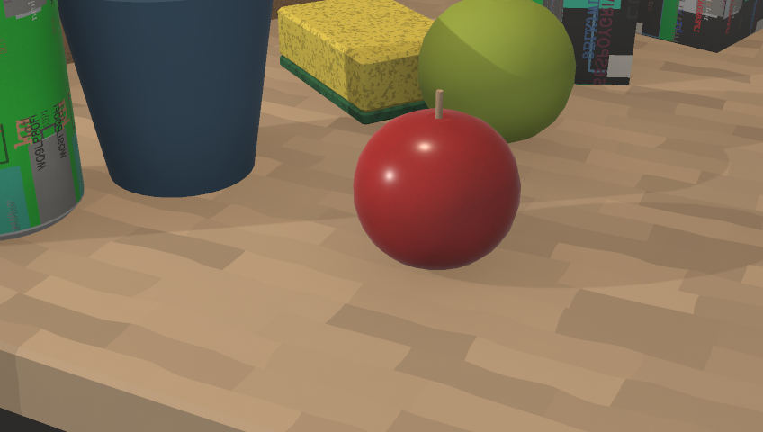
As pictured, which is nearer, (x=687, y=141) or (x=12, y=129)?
(x=12, y=129)

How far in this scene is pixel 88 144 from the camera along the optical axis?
1.594ft

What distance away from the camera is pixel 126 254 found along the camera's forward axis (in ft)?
1.30

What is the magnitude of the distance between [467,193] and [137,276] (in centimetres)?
12.6

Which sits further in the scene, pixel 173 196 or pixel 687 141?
pixel 687 141

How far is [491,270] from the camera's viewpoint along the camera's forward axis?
0.39m

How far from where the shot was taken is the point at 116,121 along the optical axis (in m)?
0.42

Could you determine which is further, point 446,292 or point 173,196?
point 173,196

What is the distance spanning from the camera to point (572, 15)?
0.54 meters

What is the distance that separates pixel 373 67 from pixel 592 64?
12.8cm

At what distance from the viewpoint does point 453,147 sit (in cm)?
35.7

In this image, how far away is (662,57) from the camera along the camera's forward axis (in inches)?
23.45

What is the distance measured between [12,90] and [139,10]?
0.06m

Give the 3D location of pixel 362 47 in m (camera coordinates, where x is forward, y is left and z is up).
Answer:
(0.508, 0.009, 0.082)

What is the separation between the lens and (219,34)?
0.40 metres

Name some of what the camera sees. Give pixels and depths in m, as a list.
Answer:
- sponge [356, 54]: 0.498 m

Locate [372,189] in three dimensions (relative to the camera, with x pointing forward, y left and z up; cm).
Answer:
(36.3, 0.3, 0.9)

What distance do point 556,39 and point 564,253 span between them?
0.355ft
